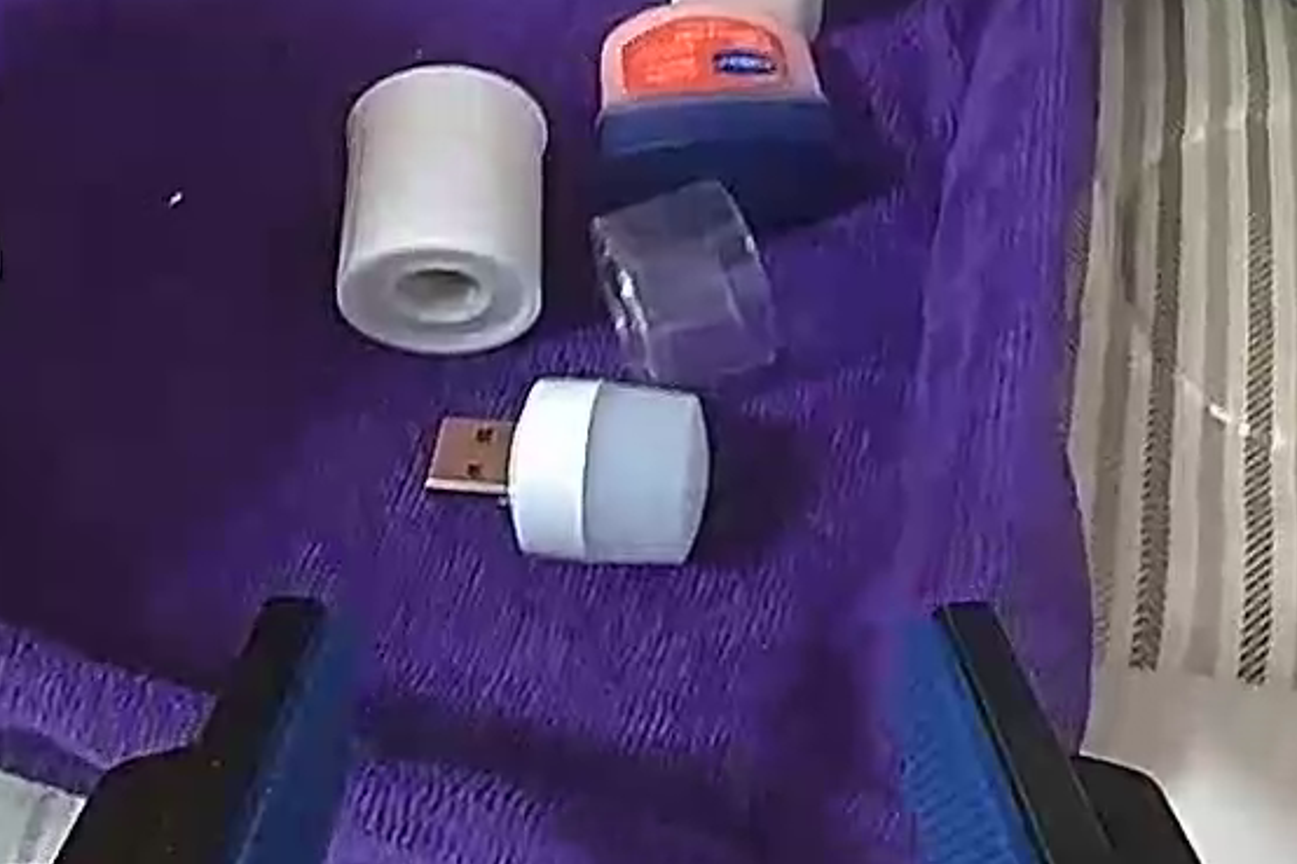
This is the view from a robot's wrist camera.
To find the white roll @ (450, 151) in a copy of this photo rotated 180 degrees, should you look on the right or left? -> right
Which side of the image is free of the white roll, right or left? -> right
